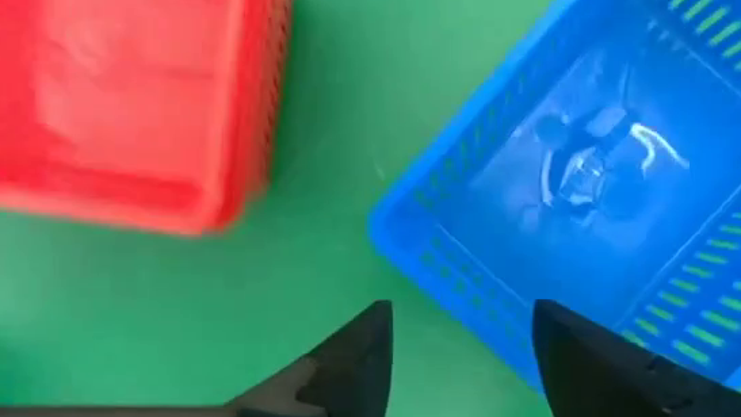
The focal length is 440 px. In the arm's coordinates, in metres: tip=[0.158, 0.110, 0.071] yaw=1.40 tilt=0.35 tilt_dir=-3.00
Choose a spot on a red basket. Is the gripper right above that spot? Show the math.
Red basket: pixel (134, 77)
Where the gripper would land: (465, 308)
Gap right in the picture ≈ -0.138 m
Gap up in the picture ≈ 0.086 m
Picture right, in the arm's axes = (cos(yaw), sin(yaw)) = (cos(1.40), sin(1.40)) = (0.170, 0.985)
Picture up, in the arm's axes = (-sin(yaw), cos(yaw)) = (-0.985, 0.170)
Move = gap right · picture right + gap up · picture up = -0.138 · (0.170, 0.985) + 0.086 · (-0.985, 0.170) = (-0.108, -0.121) m
New position = tip + move = (0.158, 0.110) + (-0.108, -0.121) = (0.050, -0.011) m
Distance to move = √((-0.108)² + (-0.121)²) = 0.162 m
Lined up (within 0.02 m)? 0.162 ≥ 0.02, so no
